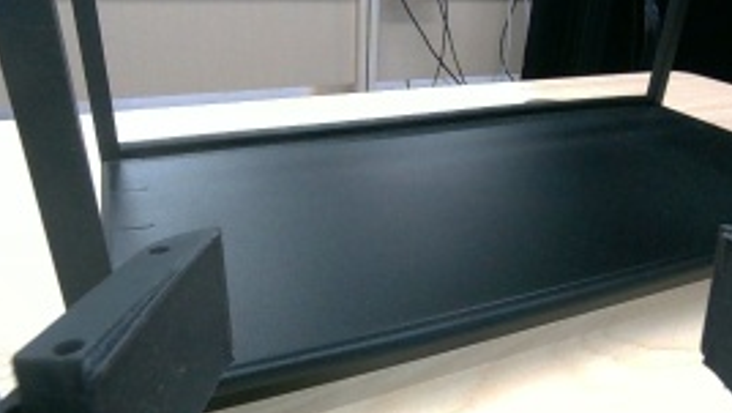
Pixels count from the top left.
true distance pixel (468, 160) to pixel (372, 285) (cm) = 15.1
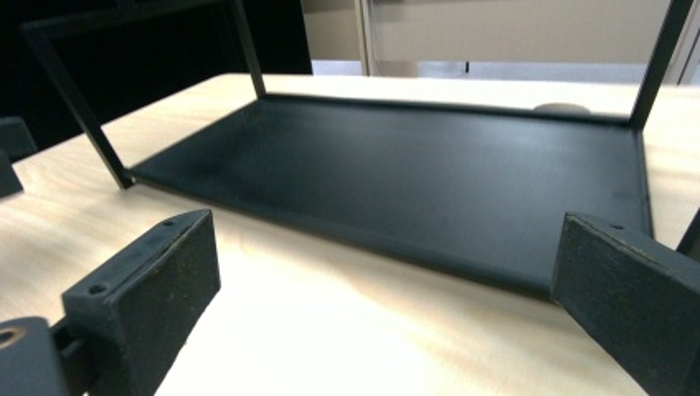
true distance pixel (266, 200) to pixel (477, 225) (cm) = 16.0
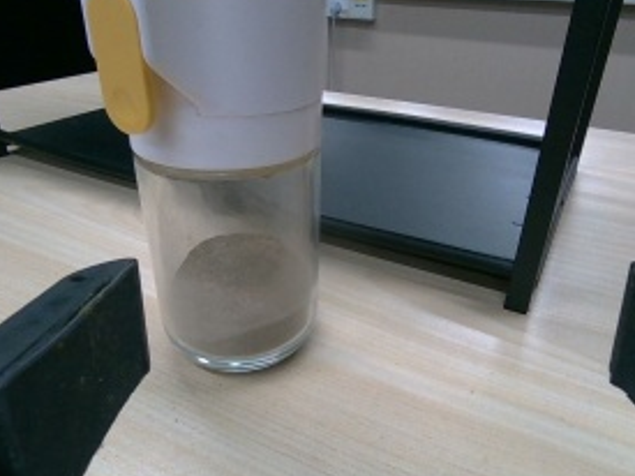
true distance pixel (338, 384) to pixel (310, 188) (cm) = 7.8
